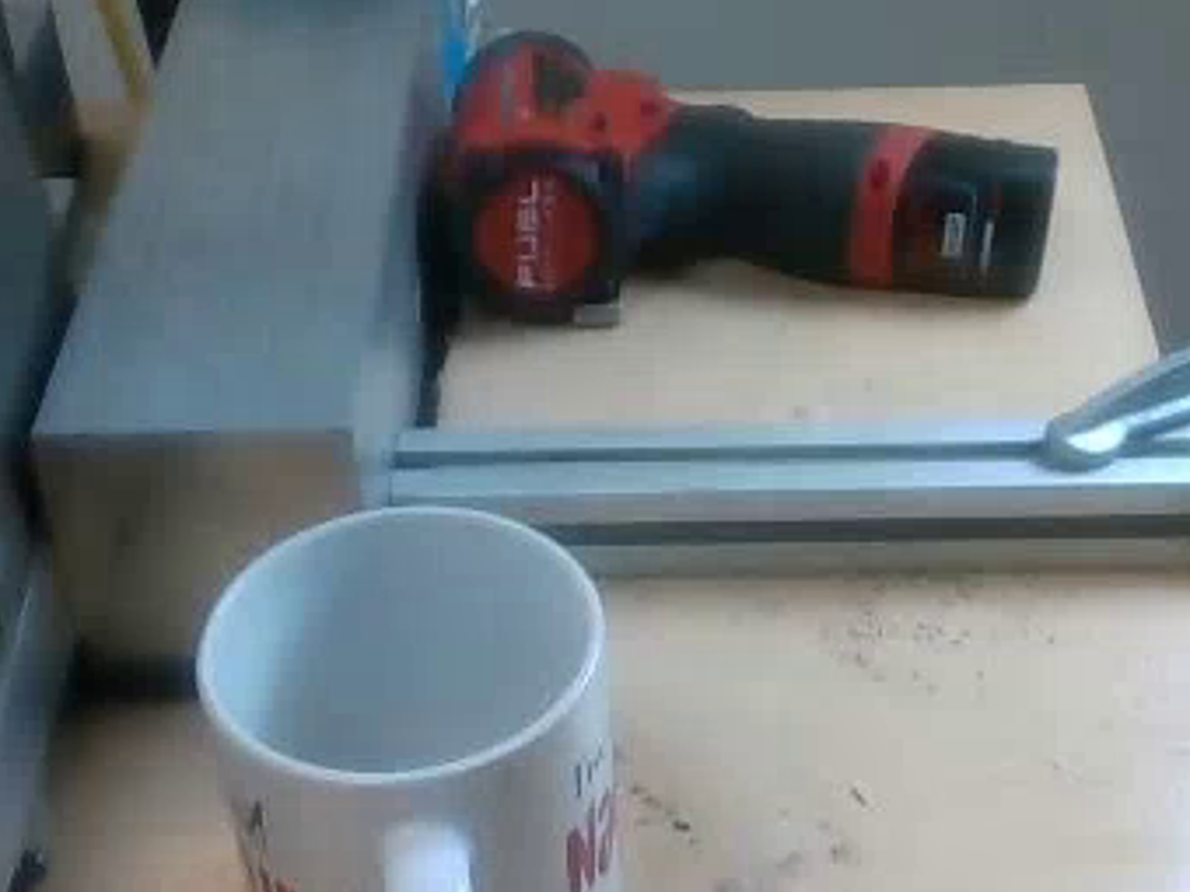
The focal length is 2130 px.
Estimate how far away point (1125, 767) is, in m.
0.528
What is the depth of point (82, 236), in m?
0.616
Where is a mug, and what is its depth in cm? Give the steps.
Pixel: (414, 816)
Edge pixels: (246, 875), (620, 782)
Span in the image = √((620 - 246)² + (875 - 782)²) = 385 px
Actual span ≈ 7.9 cm
Depth = focal length × actual span / span in the image = 2130 × 7.9 / 385 = 43.7 cm
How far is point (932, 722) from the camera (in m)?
0.543
